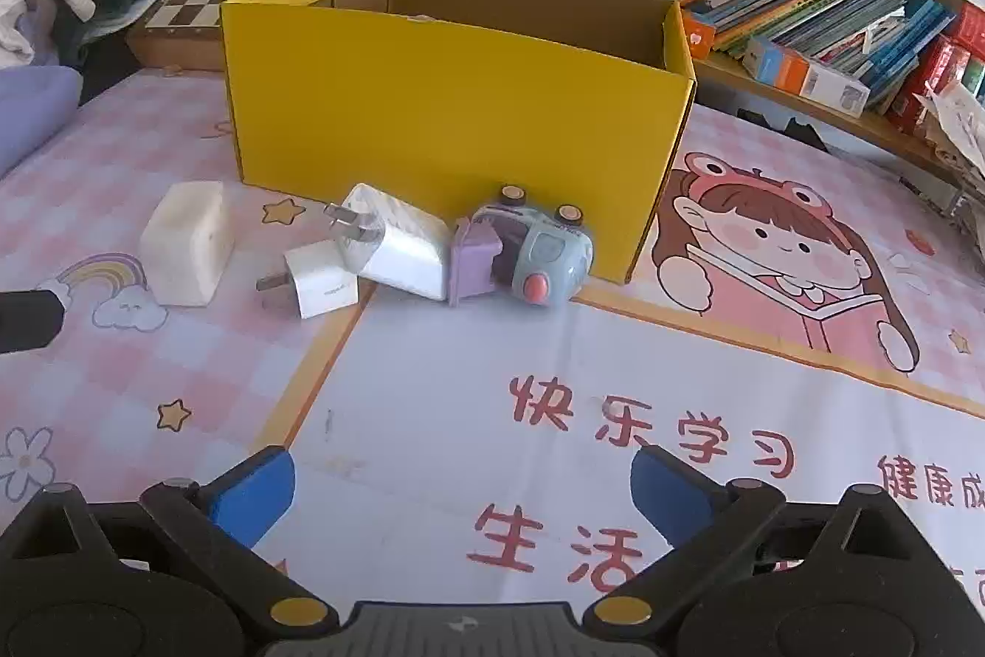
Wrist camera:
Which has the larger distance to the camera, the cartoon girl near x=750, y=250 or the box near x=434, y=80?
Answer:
The cartoon girl
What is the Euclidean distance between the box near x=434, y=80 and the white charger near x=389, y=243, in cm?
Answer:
8.1 cm
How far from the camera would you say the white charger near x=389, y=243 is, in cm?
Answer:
22.4 cm
